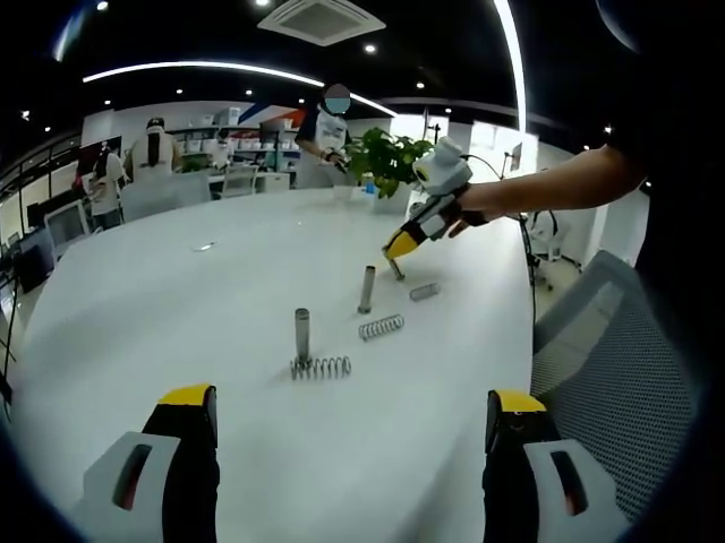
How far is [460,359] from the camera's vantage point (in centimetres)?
22.4

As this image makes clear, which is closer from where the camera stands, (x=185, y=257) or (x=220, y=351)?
(x=220, y=351)

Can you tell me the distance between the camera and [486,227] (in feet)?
3.01

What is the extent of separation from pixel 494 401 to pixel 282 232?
0.54 meters

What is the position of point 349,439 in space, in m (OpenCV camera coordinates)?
(-0.007, 0.112, 0.142)

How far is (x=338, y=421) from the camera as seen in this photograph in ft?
0.51

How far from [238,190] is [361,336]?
9.524ft

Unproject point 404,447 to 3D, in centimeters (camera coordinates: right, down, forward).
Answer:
(3.2, 11.9, 13.8)

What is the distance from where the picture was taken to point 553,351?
248 mm

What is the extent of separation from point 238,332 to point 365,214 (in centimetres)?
65.7

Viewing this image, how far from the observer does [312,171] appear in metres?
1.41

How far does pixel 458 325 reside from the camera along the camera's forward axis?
0.28m

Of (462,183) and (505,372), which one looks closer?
(505,372)

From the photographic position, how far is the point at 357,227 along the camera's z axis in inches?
24.84

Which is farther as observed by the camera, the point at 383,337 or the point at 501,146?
the point at 501,146

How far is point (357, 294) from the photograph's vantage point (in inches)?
12.65

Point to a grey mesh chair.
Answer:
[613,341]

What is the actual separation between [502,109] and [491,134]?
28.43 inches
